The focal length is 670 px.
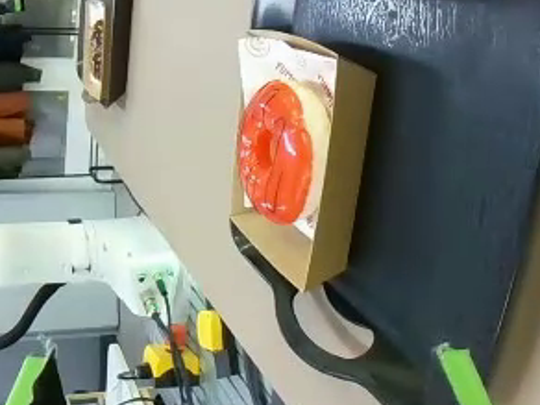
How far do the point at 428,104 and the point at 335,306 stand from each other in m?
0.15

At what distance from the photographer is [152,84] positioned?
2.681 ft

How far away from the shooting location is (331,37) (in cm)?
42.4

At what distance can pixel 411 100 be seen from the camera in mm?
358

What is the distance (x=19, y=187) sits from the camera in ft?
14.15

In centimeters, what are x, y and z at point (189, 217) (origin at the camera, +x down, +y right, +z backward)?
(1.6, -8.5, -70.9)

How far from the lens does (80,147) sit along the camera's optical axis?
4.47m

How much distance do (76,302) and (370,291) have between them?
4.87 metres

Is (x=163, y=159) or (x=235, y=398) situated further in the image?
(x=235, y=398)

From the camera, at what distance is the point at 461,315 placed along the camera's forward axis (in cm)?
32.6

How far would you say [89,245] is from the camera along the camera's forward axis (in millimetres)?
1127

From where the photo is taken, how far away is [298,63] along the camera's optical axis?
41.6cm

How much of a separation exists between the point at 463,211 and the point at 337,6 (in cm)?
16.8

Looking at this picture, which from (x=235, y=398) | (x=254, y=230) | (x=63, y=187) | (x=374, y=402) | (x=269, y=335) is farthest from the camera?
(x=63, y=187)

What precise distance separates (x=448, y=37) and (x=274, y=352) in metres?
0.31

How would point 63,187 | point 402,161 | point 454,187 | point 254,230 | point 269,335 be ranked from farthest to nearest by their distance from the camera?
point 63,187, point 269,335, point 254,230, point 402,161, point 454,187

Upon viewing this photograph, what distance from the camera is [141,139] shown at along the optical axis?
0.87 m

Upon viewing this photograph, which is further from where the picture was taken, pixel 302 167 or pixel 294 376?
pixel 294 376

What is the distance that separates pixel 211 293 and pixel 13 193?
4.01 metres

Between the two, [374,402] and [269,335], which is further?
[269,335]

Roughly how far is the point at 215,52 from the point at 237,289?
0.22 metres

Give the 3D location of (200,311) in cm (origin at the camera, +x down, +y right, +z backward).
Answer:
(17.7, -11.1, -107.5)

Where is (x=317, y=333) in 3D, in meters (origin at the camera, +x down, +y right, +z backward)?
(0.088, 0.032, -0.444)
